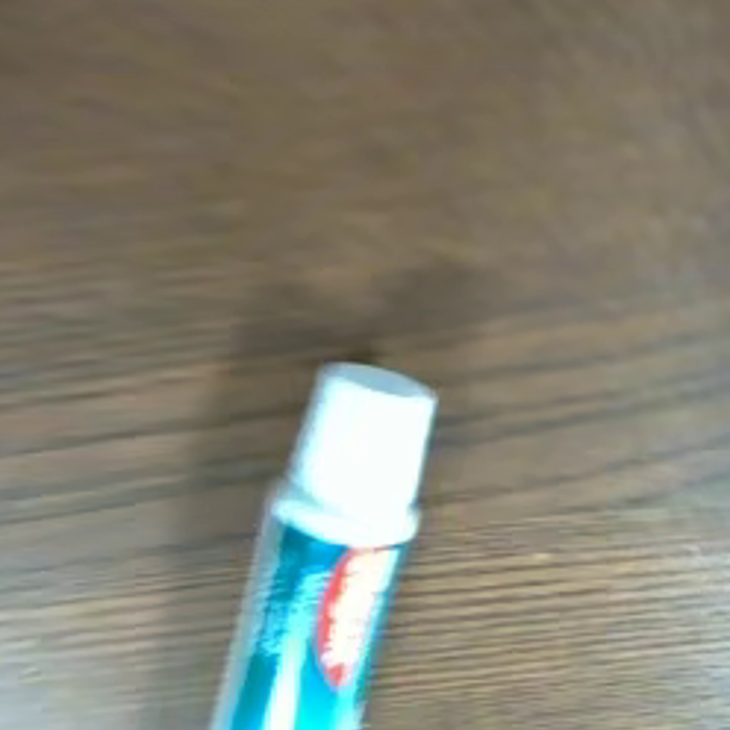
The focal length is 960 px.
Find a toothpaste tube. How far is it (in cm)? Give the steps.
Pixel: (342, 516)
Endpoints: (234, 647), (362, 682)
Size in the image = sqrt((362 - 234)**2 + (682 - 647)**2) = 133 px
True size ~ 2.1 cm
Depth = focal length * true size / size in the image = 960 * 2.1 / 133 = 15.2 cm
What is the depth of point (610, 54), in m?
0.148
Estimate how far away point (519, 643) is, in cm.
17.3
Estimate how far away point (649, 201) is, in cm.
15.4
